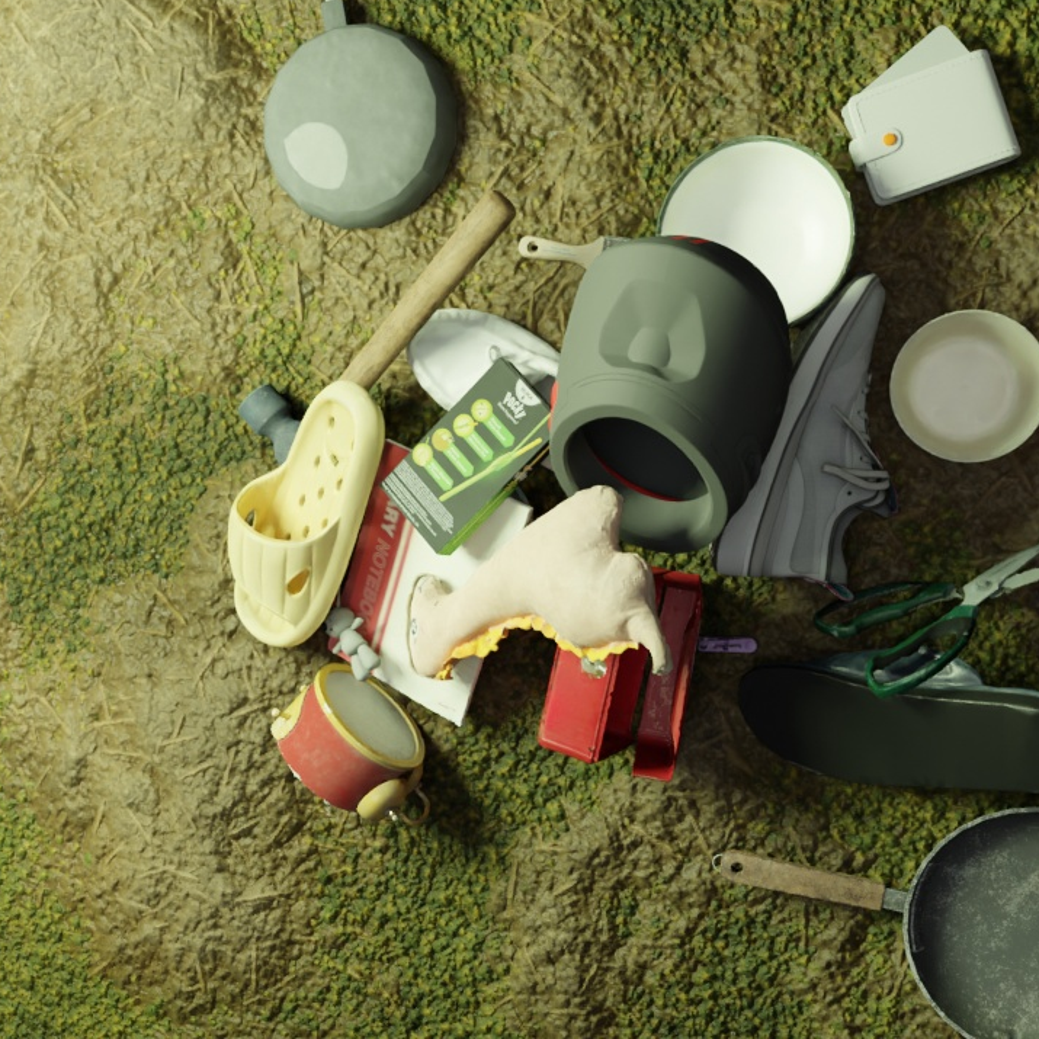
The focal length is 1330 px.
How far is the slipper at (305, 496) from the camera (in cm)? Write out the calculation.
Opposite edges: (344, 378), (258, 641)
Real span across the view ≈ 23.4 cm
Span in pixels = √((344 − 258)² + (641 − 378)²) = 277 px
Distance = focal length × real span / span in pixels = 1330 × 23.4 / 277 = 112.4 cm
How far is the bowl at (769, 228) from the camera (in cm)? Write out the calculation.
Opposite edges: (681, 174), (841, 283)
Real span across the view ≈ 15.5 cm
Span in pixels = √((841 − 681)² + (283 − 174)²) = 194 px
Distance = focal length × real span / span in pixels = 1330 × 15.5 / 194 = 106.3 cm
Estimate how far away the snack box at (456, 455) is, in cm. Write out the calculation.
Opposite edges: (537, 393), (412, 524)
Real span across the view ≈ 14.8 cm
Span in pixels = √((537 − 412)² + (524 − 393)²) = 181 px
Distance = focal length × real span / span in pixels = 1330 × 14.8 / 181 = 108.8 cm
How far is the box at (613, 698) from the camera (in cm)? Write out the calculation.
Opposite edges: (673, 570), (635, 776)
Real span across the view ≈ 17.0 cm
Span in pixels = √((673 − 635)² + (776 − 570)²) = 209 px
Distance = focal length × real span / span in pixels = 1330 × 17.0 / 209 = 108.2 cm
